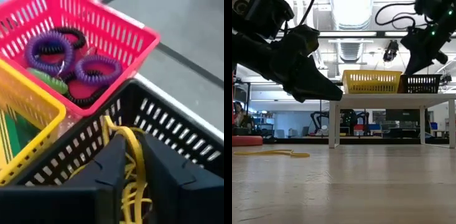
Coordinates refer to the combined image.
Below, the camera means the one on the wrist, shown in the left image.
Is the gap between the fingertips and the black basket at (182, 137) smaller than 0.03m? No
